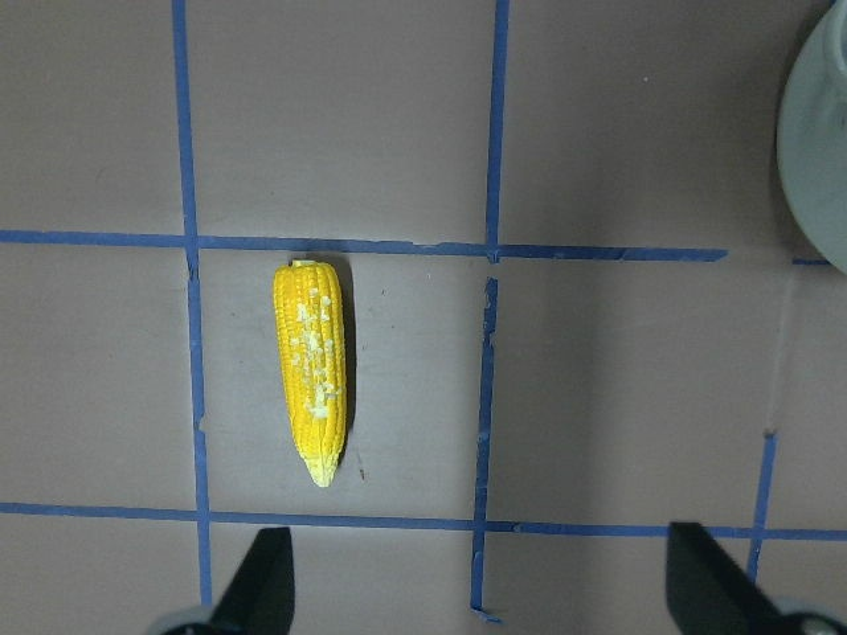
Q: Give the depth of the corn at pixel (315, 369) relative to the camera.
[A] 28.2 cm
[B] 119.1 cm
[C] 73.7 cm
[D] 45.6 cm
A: [D] 45.6 cm
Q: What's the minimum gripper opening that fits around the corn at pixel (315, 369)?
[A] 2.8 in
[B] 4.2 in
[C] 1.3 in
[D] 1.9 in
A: [D] 1.9 in
